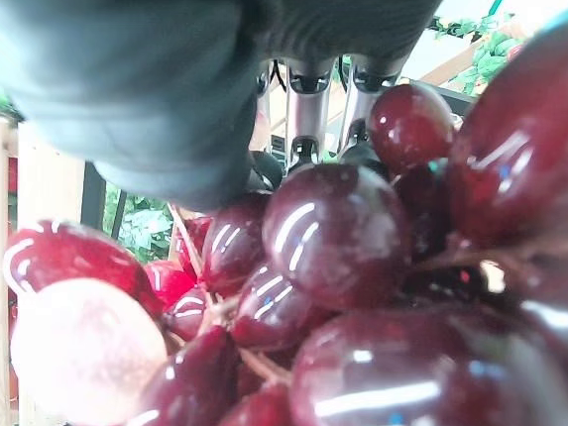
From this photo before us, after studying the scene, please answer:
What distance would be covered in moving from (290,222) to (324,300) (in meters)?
0.02

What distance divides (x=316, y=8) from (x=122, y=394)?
0.302 feet

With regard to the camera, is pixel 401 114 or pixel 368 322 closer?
pixel 368 322

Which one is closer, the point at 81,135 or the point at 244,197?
the point at 81,135

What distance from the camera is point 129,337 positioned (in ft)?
0.22

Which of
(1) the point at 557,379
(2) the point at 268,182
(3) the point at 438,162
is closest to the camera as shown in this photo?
(1) the point at 557,379

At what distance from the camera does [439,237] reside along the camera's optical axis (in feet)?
0.22

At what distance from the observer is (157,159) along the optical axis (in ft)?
0.21

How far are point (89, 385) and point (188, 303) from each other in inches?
1.06

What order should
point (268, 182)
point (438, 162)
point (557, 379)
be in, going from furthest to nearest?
point (268, 182) → point (438, 162) → point (557, 379)

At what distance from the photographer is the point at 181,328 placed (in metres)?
0.08

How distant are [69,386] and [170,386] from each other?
0.072ft

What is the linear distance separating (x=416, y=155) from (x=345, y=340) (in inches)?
2.34

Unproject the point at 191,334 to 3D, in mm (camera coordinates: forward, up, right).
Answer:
(76, -31, -23)

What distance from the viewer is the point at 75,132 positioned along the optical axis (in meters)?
0.06

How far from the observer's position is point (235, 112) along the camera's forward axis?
0.223ft

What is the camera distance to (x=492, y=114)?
0.06m

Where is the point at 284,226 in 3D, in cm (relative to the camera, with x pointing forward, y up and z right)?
(6.2, -0.3, 0.0)

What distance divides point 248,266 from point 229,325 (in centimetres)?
1.5

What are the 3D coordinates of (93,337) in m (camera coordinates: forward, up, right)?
(0.063, -0.027, -0.041)

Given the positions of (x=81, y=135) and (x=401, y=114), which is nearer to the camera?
(x=81, y=135)

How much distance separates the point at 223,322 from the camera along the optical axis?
0.07 m

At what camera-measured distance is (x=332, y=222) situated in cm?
5.7
